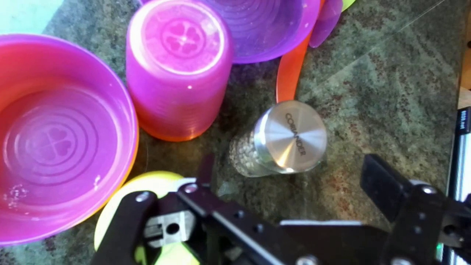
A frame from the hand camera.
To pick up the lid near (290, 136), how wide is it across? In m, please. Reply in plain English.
The real-world width of the lid near (290, 136) is close to 0.044 metres.
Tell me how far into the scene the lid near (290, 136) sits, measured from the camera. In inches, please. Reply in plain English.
The lid near (290, 136) is at a depth of 6.3 inches.
